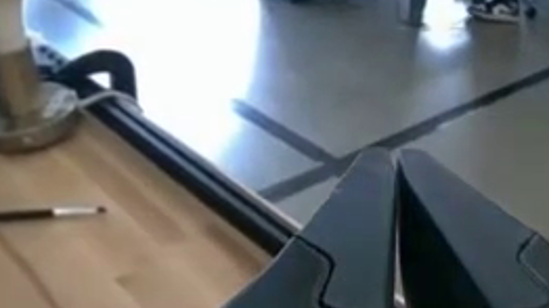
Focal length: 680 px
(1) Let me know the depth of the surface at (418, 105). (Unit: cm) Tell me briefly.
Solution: From where the picture was taken, the surface at (418, 105) is about 255.8 cm away.
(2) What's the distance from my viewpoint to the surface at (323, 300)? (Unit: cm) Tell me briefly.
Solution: The z-distance from the camera to the surface at (323, 300) is 6.4 cm.
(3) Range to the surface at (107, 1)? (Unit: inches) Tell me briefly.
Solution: From the lens, the surface at (107, 1) is about 135.5 in away.
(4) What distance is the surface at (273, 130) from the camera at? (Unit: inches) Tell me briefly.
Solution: Looking through the camera, the surface at (273, 130) is about 93.7 in away.
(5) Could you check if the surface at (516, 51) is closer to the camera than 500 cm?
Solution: yes
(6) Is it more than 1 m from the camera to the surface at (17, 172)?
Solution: no
